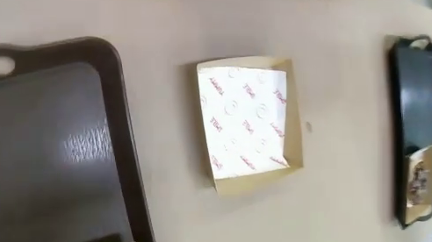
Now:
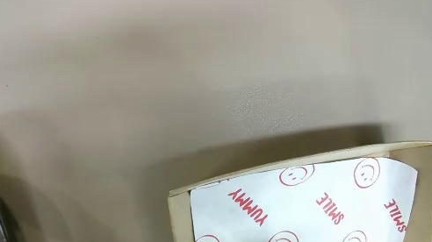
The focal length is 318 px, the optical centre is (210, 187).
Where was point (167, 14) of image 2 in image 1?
[185, 8]
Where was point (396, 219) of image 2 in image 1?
[280, 98]
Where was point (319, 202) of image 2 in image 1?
[244, 87]
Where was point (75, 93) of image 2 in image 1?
[147, 33]
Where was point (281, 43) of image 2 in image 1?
[226, 24]
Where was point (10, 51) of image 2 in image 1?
[114, 10]
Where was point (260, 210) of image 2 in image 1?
[221, 89]
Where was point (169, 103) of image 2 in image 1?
[185, 42]
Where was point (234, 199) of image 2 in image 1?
[211, 81]
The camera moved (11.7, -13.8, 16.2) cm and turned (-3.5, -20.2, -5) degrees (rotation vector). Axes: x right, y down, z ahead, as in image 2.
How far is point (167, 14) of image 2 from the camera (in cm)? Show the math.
In image 1: (185, 8)
Lens distortion: too large to triangulate
Depth by eye ≈ 12.8 cm
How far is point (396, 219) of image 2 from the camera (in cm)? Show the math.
In image 1: (280, 98)
Lens distortion: too large to triangulate
Depth by eye ≈ 15.7 cm
